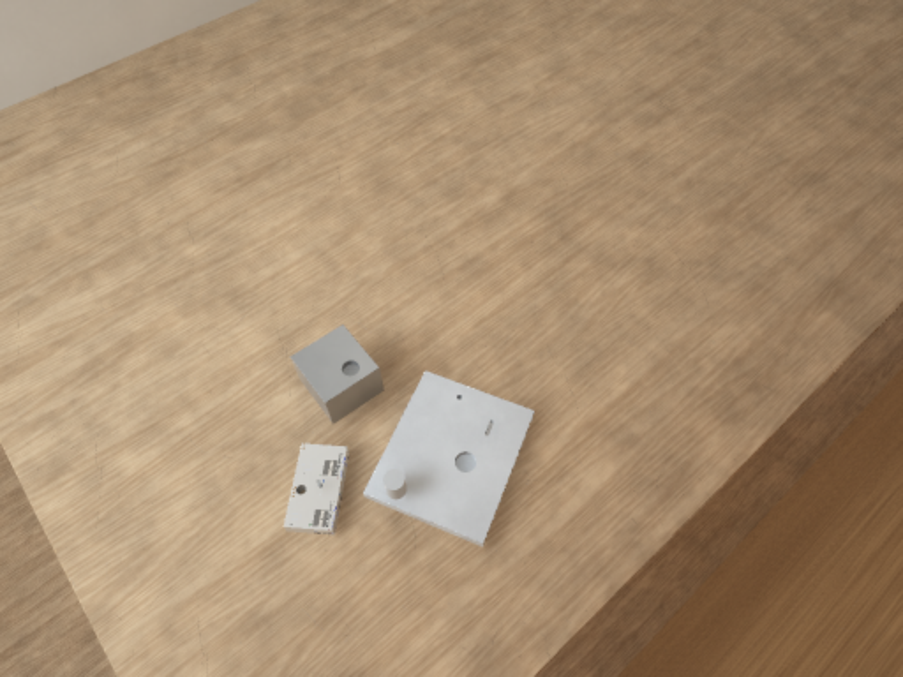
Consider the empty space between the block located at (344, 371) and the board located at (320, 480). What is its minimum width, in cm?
3.3

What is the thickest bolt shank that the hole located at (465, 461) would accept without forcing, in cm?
2.4

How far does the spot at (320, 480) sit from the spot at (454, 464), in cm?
14.7

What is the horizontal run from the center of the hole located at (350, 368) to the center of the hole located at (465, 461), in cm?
16.3

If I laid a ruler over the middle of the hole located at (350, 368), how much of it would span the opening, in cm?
2.1

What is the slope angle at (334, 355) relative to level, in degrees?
1

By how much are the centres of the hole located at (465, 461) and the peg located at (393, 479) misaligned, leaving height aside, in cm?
8.2

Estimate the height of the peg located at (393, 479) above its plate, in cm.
3.1

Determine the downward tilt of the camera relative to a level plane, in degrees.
58

